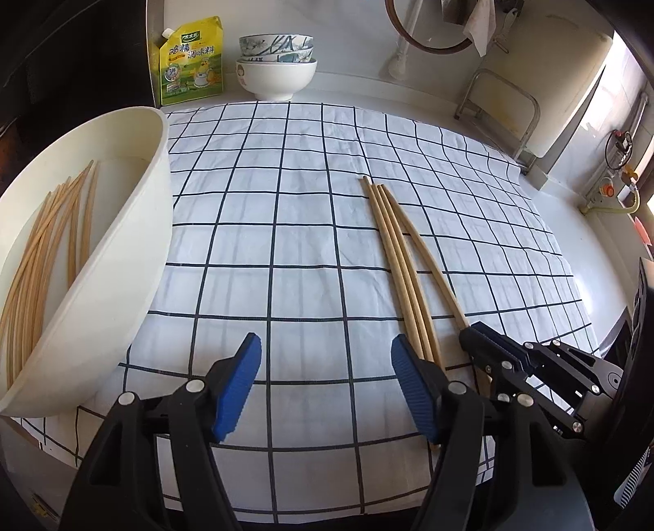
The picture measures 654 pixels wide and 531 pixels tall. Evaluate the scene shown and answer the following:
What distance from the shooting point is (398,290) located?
0.17 meters

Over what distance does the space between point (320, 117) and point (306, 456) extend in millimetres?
368

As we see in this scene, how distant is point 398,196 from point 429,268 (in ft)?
0.28

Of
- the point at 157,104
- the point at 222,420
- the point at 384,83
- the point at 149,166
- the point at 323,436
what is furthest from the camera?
the point at 384,83

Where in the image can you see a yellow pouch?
[190, 61]

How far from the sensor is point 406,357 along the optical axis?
0.317ft

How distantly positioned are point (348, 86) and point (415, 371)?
537 mm

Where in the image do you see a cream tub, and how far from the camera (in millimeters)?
[135, 244], 94 millimeters

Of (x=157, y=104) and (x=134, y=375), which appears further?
(x=157, y=104)

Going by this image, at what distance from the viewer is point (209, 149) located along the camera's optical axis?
0.788ft

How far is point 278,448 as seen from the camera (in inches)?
4.29

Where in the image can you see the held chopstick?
(424, 253)

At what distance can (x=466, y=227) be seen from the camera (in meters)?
0.23

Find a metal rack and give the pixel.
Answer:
(505,77)

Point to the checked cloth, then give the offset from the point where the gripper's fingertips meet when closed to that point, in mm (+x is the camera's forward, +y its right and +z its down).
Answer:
[286, 244], offset (52, -29, -56)

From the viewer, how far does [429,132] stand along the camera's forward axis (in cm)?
32.0

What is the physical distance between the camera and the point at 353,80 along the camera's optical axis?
40.1 centimetres

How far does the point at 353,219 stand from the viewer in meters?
0.21

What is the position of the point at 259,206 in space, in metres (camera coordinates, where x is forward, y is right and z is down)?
(0.201, -0.057, -0.057)

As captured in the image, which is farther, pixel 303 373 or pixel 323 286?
pixel 323 286

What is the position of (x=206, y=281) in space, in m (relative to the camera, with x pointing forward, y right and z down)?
(0.157, -0.082, 0.005)

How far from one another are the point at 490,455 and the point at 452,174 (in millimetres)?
324
